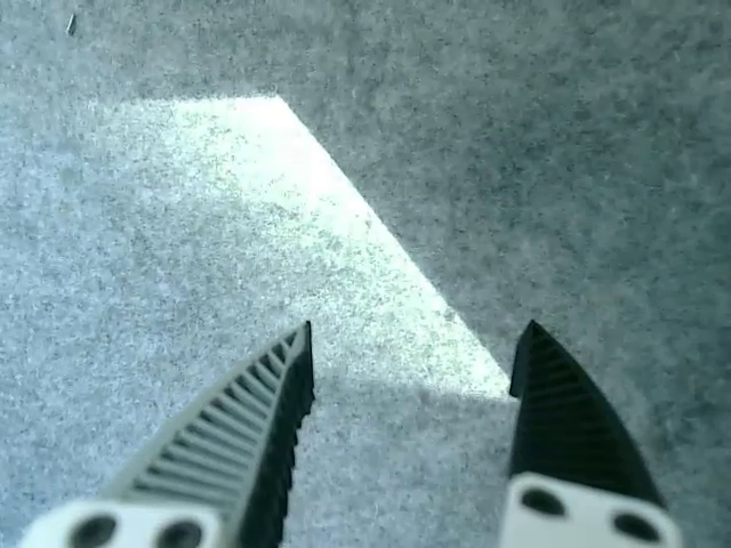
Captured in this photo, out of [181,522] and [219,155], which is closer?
[181,522]

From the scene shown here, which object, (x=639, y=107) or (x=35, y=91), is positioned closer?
(x=639, y=107)

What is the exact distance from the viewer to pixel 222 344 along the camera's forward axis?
0.24 m

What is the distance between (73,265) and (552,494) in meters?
0.25

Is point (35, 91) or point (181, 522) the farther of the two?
point (35, 91)

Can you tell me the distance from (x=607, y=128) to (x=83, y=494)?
0.30 meters

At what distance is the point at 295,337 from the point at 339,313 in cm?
10.2

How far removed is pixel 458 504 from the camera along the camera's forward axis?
22.6 centimetres

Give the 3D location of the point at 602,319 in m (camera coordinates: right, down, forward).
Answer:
(0.096, 0.017, 0.209)

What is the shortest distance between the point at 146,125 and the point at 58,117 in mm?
46

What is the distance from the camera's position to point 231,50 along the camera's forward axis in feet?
0.74

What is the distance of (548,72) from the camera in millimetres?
204

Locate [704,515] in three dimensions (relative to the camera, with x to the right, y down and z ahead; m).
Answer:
(0.140, 0.098, 0.212)

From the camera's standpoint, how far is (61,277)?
0.830ft

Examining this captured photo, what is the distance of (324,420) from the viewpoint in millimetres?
232

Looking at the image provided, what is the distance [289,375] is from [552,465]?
54 mm

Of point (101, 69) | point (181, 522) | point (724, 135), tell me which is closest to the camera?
point (181, 522)

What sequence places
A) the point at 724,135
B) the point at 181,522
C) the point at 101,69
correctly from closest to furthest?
the point at 181,522 < the point at 724,135 < the point at 101,69

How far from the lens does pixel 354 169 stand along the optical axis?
0.22 meters

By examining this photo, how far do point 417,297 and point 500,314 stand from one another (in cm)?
3.5

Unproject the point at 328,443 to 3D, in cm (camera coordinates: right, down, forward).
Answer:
(-1.7, 7.5, 23.3)

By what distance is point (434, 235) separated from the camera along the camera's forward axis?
0.22m

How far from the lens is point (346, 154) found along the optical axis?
0.22 m
